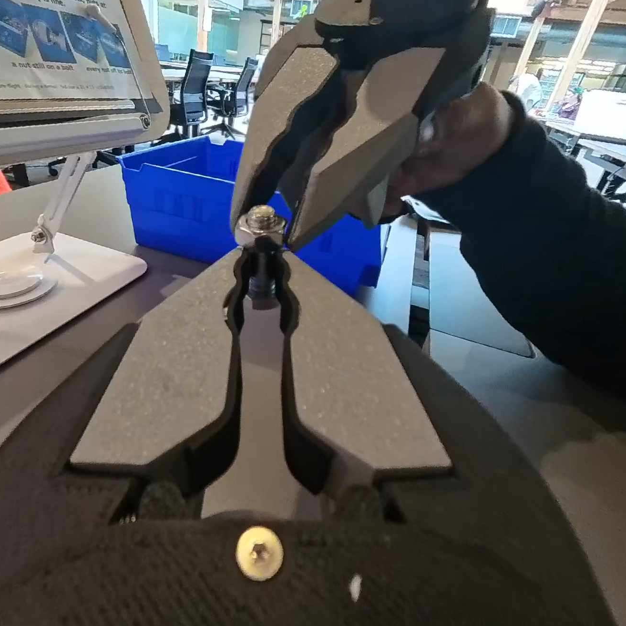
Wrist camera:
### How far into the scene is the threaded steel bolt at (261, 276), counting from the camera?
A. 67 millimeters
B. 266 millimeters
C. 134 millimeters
C.

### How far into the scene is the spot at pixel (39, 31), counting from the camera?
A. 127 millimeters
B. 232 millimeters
B.

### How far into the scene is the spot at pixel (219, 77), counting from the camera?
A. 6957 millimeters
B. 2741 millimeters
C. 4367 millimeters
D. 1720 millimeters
C.

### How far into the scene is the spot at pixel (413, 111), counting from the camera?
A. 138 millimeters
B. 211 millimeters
A.

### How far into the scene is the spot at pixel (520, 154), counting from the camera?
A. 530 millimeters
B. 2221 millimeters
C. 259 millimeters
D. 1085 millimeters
C.

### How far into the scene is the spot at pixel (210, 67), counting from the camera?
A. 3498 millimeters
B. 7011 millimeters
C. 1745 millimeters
A.

